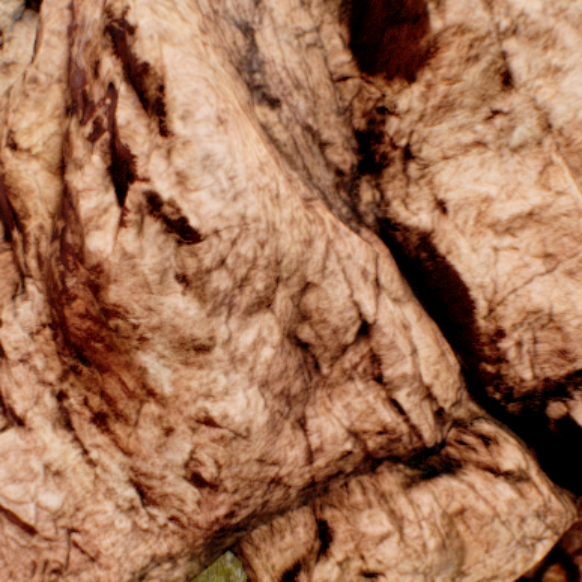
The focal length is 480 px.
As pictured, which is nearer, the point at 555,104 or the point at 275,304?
the point at 275,304

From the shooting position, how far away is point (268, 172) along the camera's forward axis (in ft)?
12.6

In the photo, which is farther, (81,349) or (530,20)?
(530,20)

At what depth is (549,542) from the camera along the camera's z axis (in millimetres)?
4511

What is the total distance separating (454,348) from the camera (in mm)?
4934

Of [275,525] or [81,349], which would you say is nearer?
[81,349]

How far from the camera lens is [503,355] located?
469 centimetres

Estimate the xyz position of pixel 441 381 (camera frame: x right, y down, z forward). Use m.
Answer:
(1.41, 0.88, 4.72)

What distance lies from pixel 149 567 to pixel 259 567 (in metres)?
1.17

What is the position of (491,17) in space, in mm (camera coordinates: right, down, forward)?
(1596, -2204, 4418)

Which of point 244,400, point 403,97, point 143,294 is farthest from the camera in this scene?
point 403,97

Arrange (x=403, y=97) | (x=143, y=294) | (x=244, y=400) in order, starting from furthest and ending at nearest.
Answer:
(x=403, y=97)
(x=244, y=400)
(x=143, y=294)

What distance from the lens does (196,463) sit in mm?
4209

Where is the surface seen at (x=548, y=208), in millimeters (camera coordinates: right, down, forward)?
(2212, -690, 4606)

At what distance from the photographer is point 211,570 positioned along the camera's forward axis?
15.8 feet

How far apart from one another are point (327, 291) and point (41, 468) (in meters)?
3.41

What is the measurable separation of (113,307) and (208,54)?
7.15 feet

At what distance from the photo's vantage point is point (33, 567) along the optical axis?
16.5 ft

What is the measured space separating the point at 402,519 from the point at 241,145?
354 cm

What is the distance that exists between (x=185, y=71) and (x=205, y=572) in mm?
4763

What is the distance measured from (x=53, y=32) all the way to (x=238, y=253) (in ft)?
12.2

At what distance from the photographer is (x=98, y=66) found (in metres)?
3.99

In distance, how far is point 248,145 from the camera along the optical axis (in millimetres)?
3753
